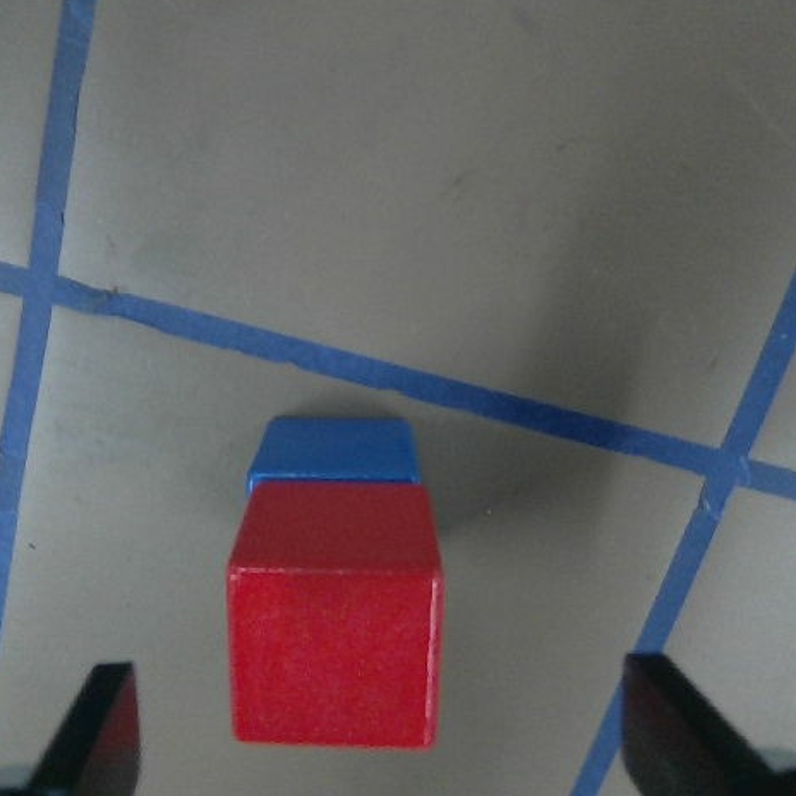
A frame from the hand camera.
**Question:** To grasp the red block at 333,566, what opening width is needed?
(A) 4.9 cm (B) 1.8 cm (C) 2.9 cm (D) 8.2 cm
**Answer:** (A) 4.9 cm

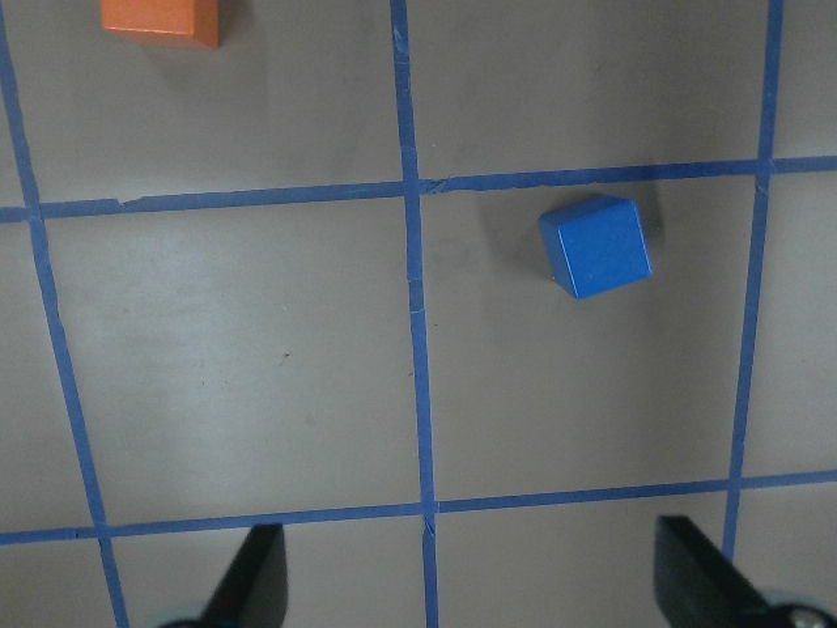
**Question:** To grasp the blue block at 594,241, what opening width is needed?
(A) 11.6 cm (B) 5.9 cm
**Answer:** (B) 5.9 cm

